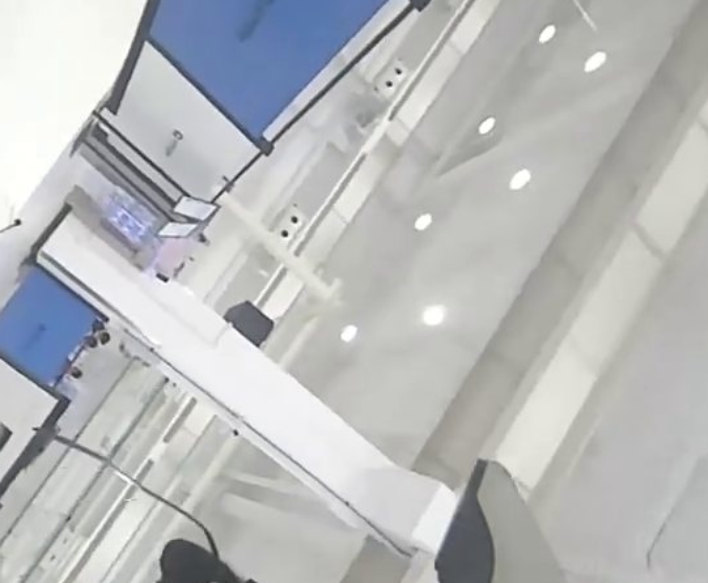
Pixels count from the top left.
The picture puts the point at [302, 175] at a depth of 21 ft.
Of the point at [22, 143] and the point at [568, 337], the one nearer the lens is the point at [22, 143].
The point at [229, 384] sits 15 ft from the camera.
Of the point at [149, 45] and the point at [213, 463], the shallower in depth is the point at [149, 45].
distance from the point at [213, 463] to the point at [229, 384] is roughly 5 ft
